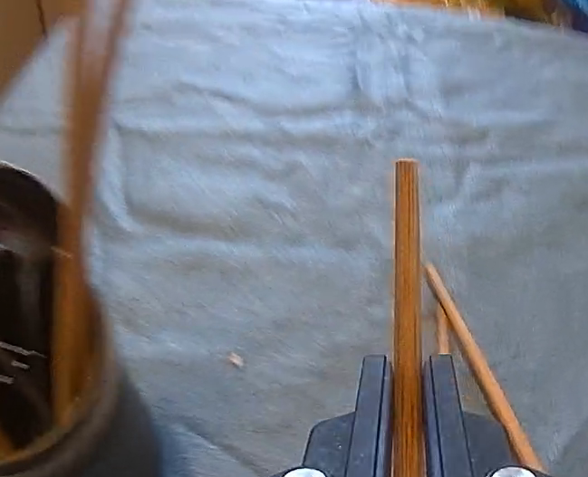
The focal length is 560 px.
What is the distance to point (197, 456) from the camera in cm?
23.5

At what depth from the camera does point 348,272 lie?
0.305 meters

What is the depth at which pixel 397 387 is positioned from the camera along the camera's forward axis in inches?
4.37

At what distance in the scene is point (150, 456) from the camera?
223 millimetres

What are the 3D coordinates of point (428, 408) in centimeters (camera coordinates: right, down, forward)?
(2.4, 3.2, 9.7)

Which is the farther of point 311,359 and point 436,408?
point 311,359

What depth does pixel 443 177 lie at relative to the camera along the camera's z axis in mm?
357

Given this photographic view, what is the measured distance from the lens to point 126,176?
1.141 feet

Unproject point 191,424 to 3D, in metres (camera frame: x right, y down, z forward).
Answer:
(-0.050, 0.084, 0.245)

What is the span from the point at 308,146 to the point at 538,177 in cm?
16.3

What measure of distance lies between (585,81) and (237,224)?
35.8 cm

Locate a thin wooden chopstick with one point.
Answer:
[408, 274]

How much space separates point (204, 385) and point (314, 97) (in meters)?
0.239

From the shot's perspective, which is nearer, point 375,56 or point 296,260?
point 296,260

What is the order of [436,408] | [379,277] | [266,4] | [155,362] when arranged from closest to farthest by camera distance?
[436,408] → [155,362] → [379,277] → [266,4]

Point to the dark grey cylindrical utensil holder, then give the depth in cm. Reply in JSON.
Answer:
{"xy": [52, 436], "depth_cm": 14.1}

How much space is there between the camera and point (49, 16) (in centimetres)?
152.7

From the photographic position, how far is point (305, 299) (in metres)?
0.293

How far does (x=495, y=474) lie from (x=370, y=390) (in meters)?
0.034

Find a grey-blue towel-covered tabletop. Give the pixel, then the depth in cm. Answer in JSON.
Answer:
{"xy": [377, 129], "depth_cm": 38.7}
